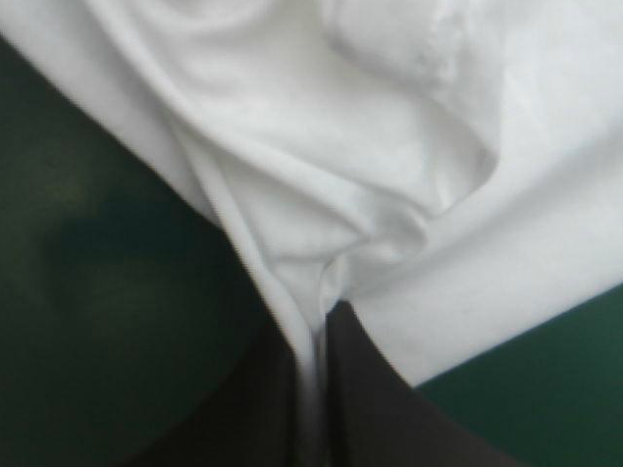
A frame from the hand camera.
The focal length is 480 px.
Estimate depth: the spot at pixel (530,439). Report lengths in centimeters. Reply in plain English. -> I'd say 14.3 centimetres.
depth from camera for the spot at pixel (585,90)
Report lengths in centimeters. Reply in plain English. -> Estimated at 10.4 centimetres.
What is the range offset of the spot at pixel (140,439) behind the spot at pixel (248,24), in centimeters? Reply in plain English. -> The spot at pixel (140,439) is farther by 4.5 centimetres.
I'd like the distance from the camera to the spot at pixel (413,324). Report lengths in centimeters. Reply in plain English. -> 12.1 centimetres, roughly.
